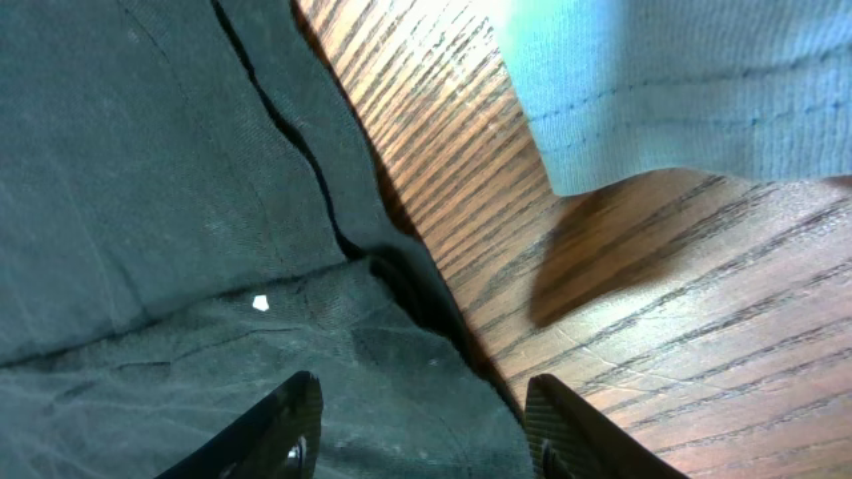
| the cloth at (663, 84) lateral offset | right by 3.7 centimeters |
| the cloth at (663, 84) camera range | 6.5 centimeters |
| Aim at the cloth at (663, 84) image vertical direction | up |
